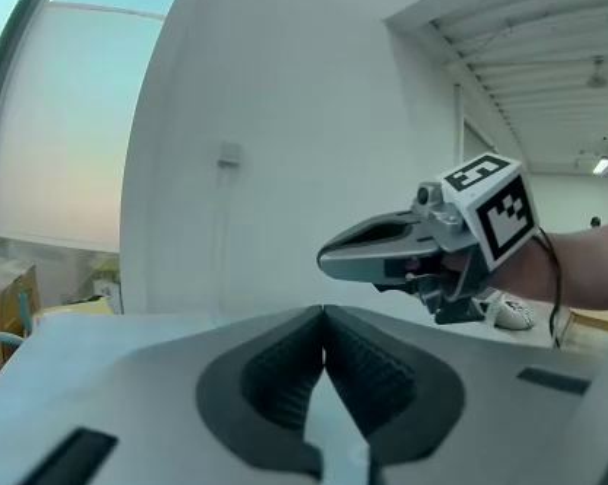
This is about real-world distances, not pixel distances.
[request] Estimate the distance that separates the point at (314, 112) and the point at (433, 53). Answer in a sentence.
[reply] The distance separating the point at (314, 112) and the point at (433, 53) is roughly 57.9in.
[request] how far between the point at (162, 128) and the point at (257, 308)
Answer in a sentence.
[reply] distance from the point at (162, 128) to the point at (257, 308) is roughly 32.8in
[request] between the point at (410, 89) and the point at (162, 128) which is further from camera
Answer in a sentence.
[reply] Between the point at (410, 89) and the point at (162, 128), the greater distance from the camera belongs to the point at (410, 89).
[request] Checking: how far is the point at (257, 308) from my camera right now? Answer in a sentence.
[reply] Seen from the camera, the point at (257, 308) lies at a depth of 39.8in.
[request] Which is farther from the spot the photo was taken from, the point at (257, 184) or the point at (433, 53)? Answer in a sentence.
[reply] Between the point at (257, 184) and the point at (433, 53), the one lying at greater depth is the point at (433, 53).
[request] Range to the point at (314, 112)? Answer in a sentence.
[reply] The distance from the camera to the point at (314, 112) is 36.3in.
